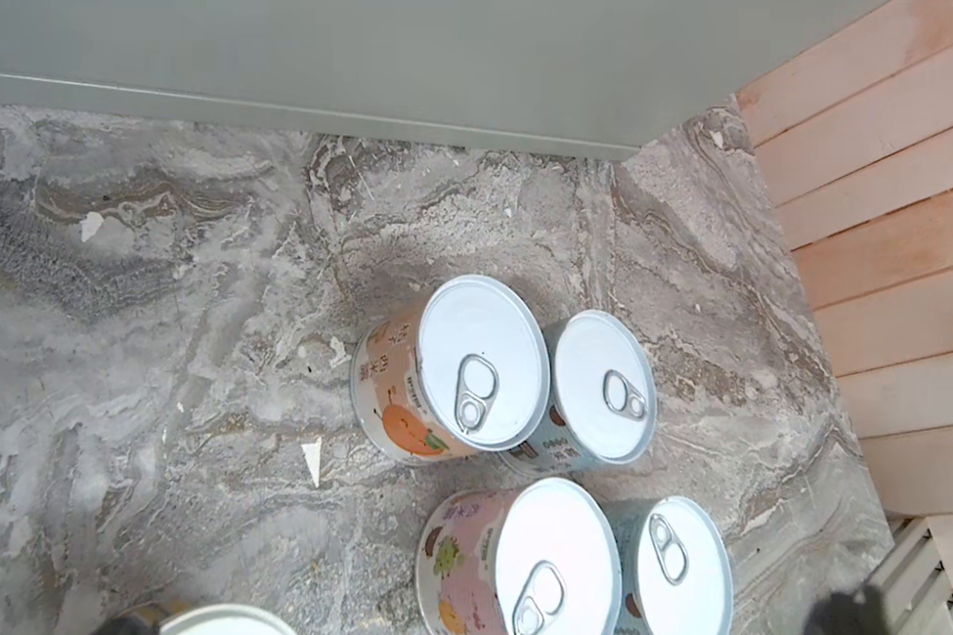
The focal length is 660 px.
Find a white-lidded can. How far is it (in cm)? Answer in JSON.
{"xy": [596, 428], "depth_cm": 32.7}
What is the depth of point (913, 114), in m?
0.647
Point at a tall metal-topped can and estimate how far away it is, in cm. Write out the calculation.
Position in the image: (453, 362)
Edge pixels: (350, 383), (547, 353)
Span in the image = sqrt((547 - 350)^2 + (383 - 353)^2) = 199 px
Physical span: about 9.4 cm
Depth = focal length * physical span / span in the image = 660 * 9.4 / 199 = 31.2 cm
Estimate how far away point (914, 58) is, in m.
0.642
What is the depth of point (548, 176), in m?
0.463
